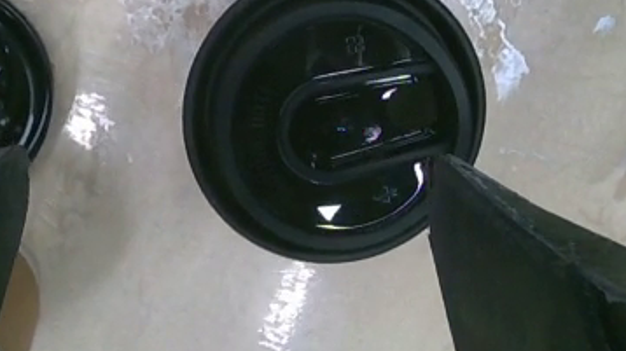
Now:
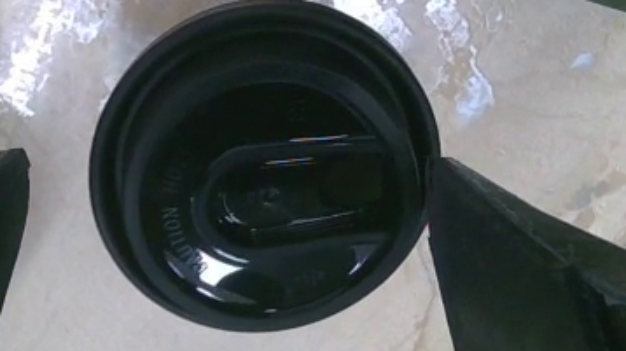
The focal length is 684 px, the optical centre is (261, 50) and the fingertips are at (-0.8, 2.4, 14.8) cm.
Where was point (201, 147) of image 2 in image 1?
[278, 84]
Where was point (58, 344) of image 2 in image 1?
[153, 345]
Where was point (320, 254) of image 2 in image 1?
[392, 172]
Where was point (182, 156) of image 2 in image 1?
[262, 93]
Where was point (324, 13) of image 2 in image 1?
out of view
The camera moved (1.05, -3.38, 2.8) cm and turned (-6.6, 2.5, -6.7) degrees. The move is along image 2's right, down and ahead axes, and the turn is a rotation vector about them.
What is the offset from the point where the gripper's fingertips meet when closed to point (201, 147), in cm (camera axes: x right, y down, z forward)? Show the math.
Same point in image 1: (278, 84)
Lens distortion: small
With the camera's turn undone = (278, 84) rotated by (6.6, -2.5, 6.7) degrees = (249, 5)
Shift in y = 5 − 147 = -142 px
Pixels from centre = 5 − 50 = -45 px
Depth = (focal length × move down − pixels from centre × move ahead) ÷ shift = (684 × (-3.38) − (-45) × 2.8) ÷ (-142) = (-2311.92 − (-126)) ÷ (-142) = -2185.92 ÷ (-142) = 15.4 cm
Right of the camera = (x − centre x) × depth ÷ focal length = (201 − 261) × 15.4 ÷ 684 = -1.4 cm
Down from the camera = (y − centre y) × depth ÷ focal length = (147 − 50) × 15.4 ÷ 684 = 2.2 cm
Offset = (right, down, depth) − fingertips = (-1.4, 2.2, 15.4) − (-0.8, 2.4, 14.8) = (-0.6, -0.2, 0.6) cm
Is that point where the fingertips would close? maybe
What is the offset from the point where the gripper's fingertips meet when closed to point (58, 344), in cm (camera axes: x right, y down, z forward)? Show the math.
Same point in image 1: (153, 345)
Lens distortion: small
With the camera's turn undone = (153, 345) rotated by (6.6, -2.5, 6.7) degrees = (99, 242)
Shift in y = 242 − 344 = -102 px
Pixels from centre = 242 − 50 = 192 px
Depth = (focal length × move down − pixels from centre × move ahead) ÷ shift = (684 × (-3.38) − 192 × 2.8) ÷ (-102) = (-2311.92 − 537.6) ÷ (-102) = -2849.52 ÷ (-102) = 27.9 cm
Right of the camera = (x − centre x) × depth ÷ focal length = (58 − 261) × 27.9 ÷ 684 = -8.3 cm
Down from the camera = (y − centre y) × depth ÷ focal length = (344 − 50) × 27.9 ÷ 684 = 12.0 cm
Offset = (right, down, depth) − fingertips = (-8.3, 12.0, 27.9) − (-0.8, 2.4, 14.8) = (-7.5, 9.6, 13.1) cm
Is that point where the fingertips would close? no
